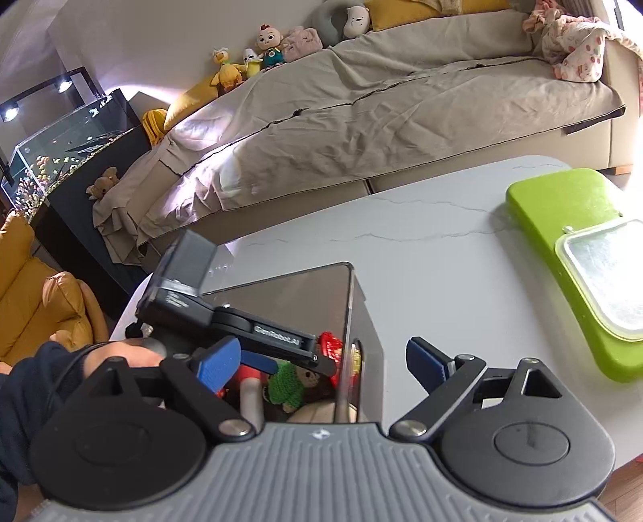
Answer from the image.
Between the surface at x=539, y=251 and the surface at x=467, y=160, which is at greater depth? The surface at x=467, y=160
camera to the surface at x=525, y=145 distance pls 30.4 in
How far from the surface at x=467, y=160 is the surface at x=396, y=60? 27.1 in
distance from the surface at x=390, y=132 to the surface at x=525, y=145? 19.0 in
Need depth of the surface at x=245, y=90 from the camera. 52.4 in
